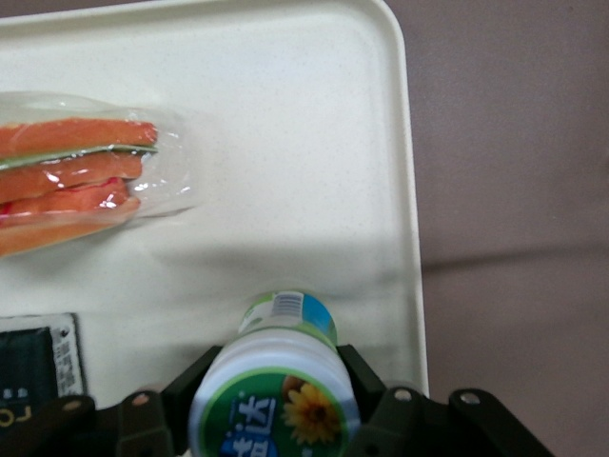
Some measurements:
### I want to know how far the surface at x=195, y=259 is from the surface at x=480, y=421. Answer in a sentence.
The estimated distance from the surface at x=480, y=421 to the surface at x=195, y=259 is 14.8 centimetres.

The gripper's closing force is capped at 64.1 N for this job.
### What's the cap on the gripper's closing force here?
64.1 N

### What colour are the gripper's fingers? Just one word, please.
Black

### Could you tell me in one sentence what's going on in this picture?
A black gripper holds a white container with a green label over a pale tray that also carries a clear-wrapped orange item and a dark packet.

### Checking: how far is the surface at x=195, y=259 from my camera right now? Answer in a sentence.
From where the picture was taken, the surface at x=195, y=259 is about 19.3 centimetres away.

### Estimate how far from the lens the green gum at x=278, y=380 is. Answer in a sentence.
The scene depth at the green gum at x=278, y=380 is 11.1 centimetres.

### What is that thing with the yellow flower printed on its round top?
It's a white plastic container with a green, flower-decorated lid label.

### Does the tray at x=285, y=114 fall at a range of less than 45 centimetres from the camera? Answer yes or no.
yes

